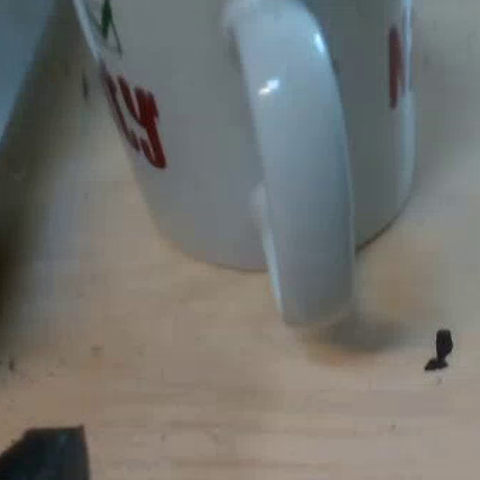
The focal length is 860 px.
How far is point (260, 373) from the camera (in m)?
0.209
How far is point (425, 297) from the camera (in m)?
0.223
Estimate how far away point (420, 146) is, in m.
0.265
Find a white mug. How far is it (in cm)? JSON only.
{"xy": [250, 43], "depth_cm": 16.3}
